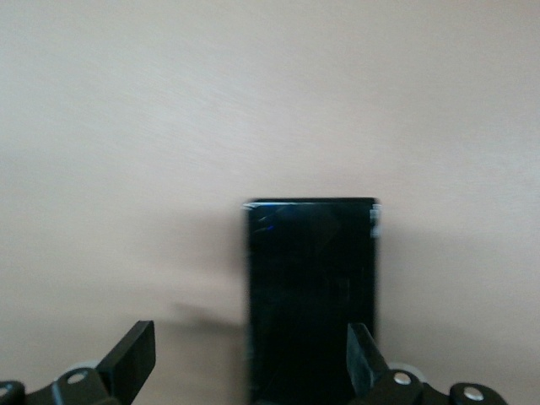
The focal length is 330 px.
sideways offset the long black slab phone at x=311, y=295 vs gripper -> Right by 0.029 metres
